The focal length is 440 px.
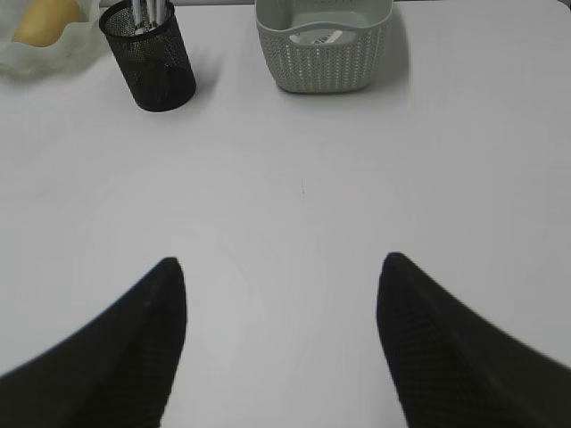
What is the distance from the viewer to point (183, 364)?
13.08 inches

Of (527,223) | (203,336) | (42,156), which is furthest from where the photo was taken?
(42,156)

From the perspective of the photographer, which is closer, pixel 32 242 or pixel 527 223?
pixel 527 223

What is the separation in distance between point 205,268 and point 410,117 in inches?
10.45

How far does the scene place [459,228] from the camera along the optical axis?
379mm

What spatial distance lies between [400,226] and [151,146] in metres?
0.279

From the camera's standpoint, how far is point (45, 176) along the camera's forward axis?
1.547 ft

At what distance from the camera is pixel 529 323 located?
0.326 meters

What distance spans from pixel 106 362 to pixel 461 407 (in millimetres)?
58

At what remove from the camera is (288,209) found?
0.411 m

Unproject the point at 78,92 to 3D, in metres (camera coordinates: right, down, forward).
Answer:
(-0.264, -0.133, 0.557)

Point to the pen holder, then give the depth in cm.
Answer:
(148,58), 46.4 cm

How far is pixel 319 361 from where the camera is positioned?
32.3cm

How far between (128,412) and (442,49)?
546 millimetres

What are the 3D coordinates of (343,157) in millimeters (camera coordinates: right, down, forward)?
(57, -41, 443)

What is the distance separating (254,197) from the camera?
0.424 metres

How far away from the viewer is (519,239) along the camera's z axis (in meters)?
0.368

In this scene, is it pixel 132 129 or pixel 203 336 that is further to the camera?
pixel 132 129
